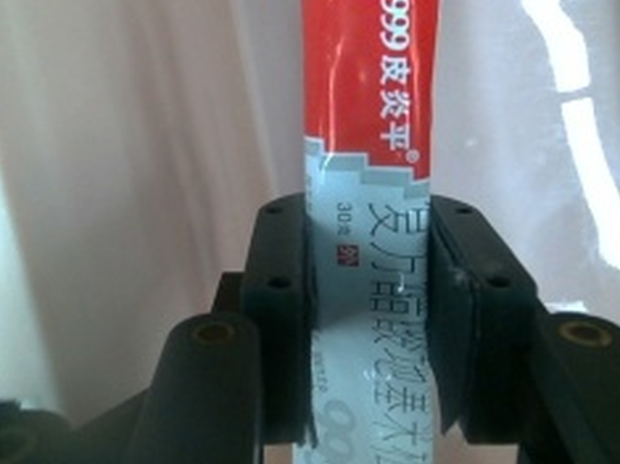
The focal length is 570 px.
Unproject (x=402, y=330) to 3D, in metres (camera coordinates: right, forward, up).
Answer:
(0.015, 0.095, -0.016)

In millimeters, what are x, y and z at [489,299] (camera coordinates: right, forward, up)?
(24, 75, -9)

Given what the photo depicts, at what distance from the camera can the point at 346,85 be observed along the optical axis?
0.290ft

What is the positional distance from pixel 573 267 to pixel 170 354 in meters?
0.158

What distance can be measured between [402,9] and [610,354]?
56mm

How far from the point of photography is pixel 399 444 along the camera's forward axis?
0.098 m

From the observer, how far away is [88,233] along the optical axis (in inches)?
3.75

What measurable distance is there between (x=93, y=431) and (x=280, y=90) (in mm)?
147

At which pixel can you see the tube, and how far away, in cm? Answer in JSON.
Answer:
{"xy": [370, 141], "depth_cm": 9.0}

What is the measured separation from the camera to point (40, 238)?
3.31 inches

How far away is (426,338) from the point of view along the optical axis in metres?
0.096

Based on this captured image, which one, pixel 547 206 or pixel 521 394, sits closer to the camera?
pixel 521 394

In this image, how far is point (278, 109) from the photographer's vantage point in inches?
7.64

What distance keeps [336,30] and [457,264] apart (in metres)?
0.040

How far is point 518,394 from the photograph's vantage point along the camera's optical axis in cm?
7.8

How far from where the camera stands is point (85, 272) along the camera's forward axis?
0.305 feet

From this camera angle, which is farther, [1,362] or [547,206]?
[547,206]
